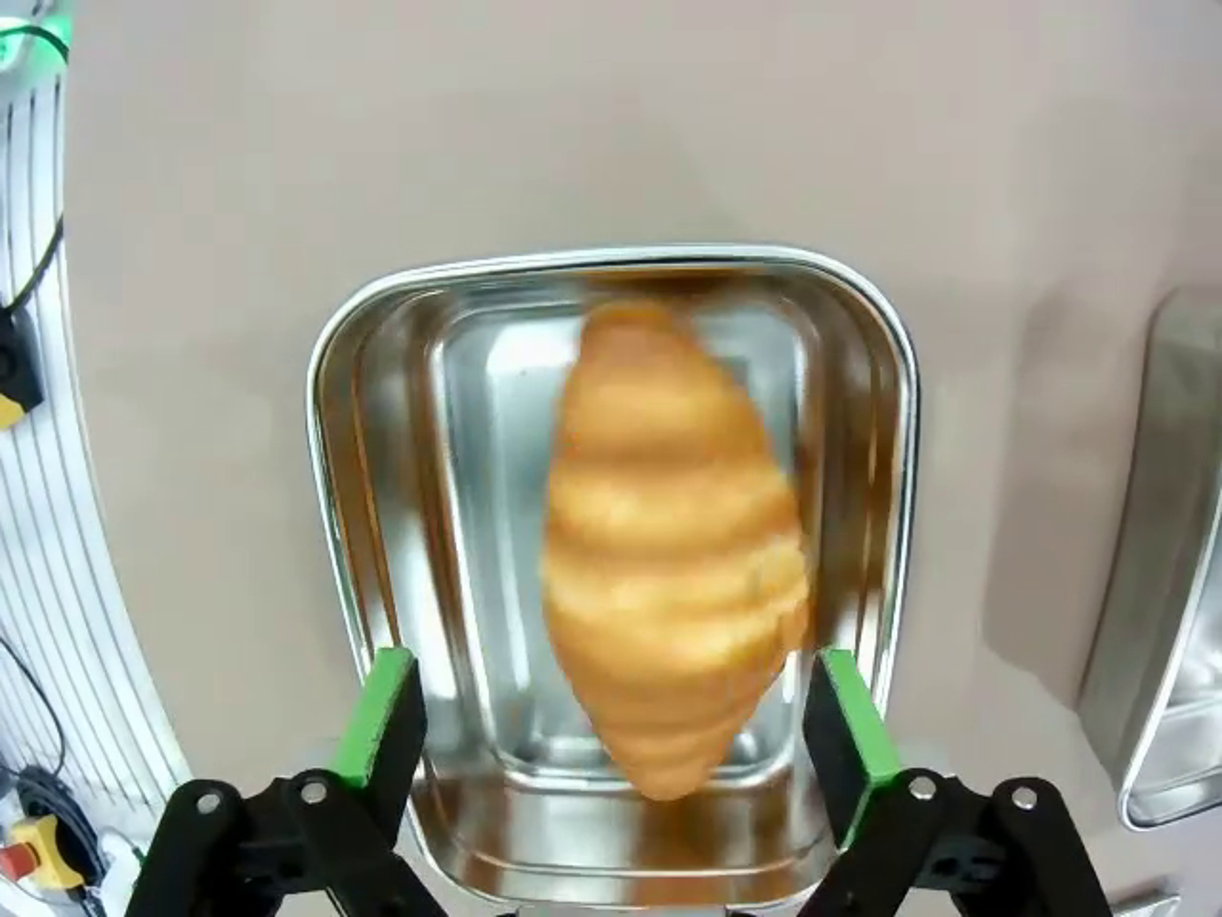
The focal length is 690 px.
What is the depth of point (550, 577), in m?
0.155
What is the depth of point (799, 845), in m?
0.188
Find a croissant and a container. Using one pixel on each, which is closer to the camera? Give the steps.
Croissant: pixel (676, 597), depth ~ 14.5 cm
Container: pixel (440, 367), depth ~ 18.4 cm
Depths: 14.5 < 18.4
Answer: croissant
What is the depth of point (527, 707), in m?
0.221
